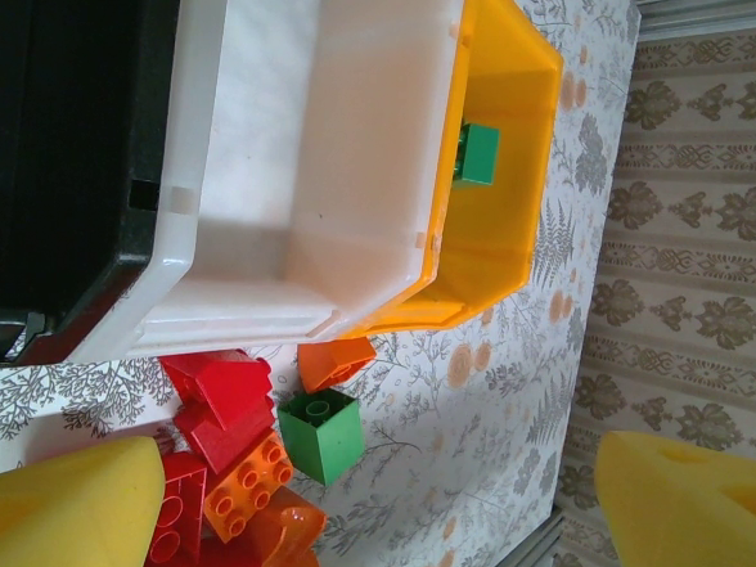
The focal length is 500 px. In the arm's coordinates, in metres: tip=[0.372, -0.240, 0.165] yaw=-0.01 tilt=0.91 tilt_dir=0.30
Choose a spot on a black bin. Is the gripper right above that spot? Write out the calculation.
Black bin: pixel (45, 131)
Going straight down, the gripper lands at: (126, 344)
Offset right in the picture ~ -0.005 m
Offset up in the picture ~ 0.066 m
Picture right, in the arm's axes = (cos(yaw), sin(yaw)) = (cos(-0.01), sin(-0.01)) = (1.000, -0.010)
Picture up, in the arm's axes = (-sin(yaw), cos(yaw)) = (0.010, 1.000)
Move = offset right * picture right + offset up * picture up = -0.005 * (1.000, -0.010) + 0.066 * (0.010, 1.000) = (-0.004, 0.066) m
New position = tip + move = (0.372, -0.240) + (-0.004, 0.066) = (0.368, -0.174) m
Distance to move = sqrt((-0.004)**2 + 0.066**2) = 0.066 m
Lined up (within 0.02 m)? 0.066 >= 0.02, so no
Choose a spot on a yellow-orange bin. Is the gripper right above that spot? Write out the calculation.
Yellow-orange bin: pixel (514, 210)
Going straight down, the gripper lands at: (126, 344)
Offset right in the picture ~ 0.233 m
Offset up in the picture ~ 0.024 m
Picture right, in the arm's axes = (cos(yaw), sin(yaw)) = (cos(-0.01), sin(-0.01)) = (1.000, -0.010)
Picture up, in the arm's axes = (-sin(yaw), cos(yaw)) = (0.010, 1.000)
Move = offset right * picture right + offset up * picture up = 0.233 * (1.000, -0.010) + 0.024 * (0.010, 1.000) = (0.233, 0.022) m
New position = tip + move = (0.372, -0.240) + (0.233, 0.022) = (0.605, -0.218) m
Distance to move = sqrt(0.233**2 + 0.022**2) = 0.234 m
Lined up (within 0.02 m)? 0.234 >= 0.02, so no
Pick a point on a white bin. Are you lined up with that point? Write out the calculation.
White bin: pixel (327, 131)
Going straight down, the gripper lands at: (126, 344)
Offset right in the picture ~ 0.120 m
Offset up in the picture ~ 0.070 m
Picture right, in the arm's axes = (cos(yaw), sin(yaw)) = (cos(-0.01), sin(-0.01)) = (1.000, -0.010)
Picture up, in the arm's axes = (-sin(yaw), cos(yaw)) = (0.010, 1.000)
Move = offset right * picture right + offset up * picture up = 0.120 * (1.000, -0.010) + 0.070 * (0.010, 1.000) = (0.121, 0.069) m
New position = tip + move = (0.372, -0.240) + (0.121, 0.069) = (0.493, -0.171) m
Distance to move = sqrt(0.121**2 + 0.069**2) = 0.139 m
Lined up (within 0.02 m)? 0.139 >= 0.02, so no
